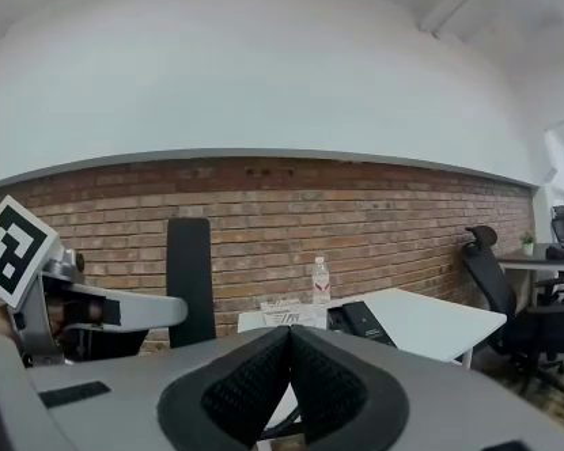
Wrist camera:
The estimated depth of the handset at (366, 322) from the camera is 497 millimetres.
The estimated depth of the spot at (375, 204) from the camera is 1037 millimetres.
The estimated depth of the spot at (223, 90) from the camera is 790 millimetres.
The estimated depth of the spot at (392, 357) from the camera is 68 millimetres.
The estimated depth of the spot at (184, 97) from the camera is 757 millimetres.
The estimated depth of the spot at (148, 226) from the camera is 827 millimetres.
